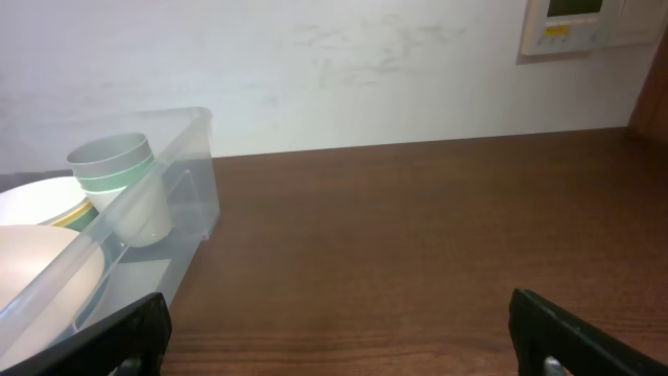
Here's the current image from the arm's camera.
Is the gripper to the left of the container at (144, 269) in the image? no
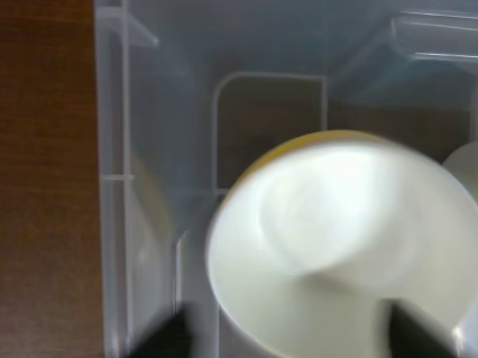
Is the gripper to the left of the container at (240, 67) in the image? no
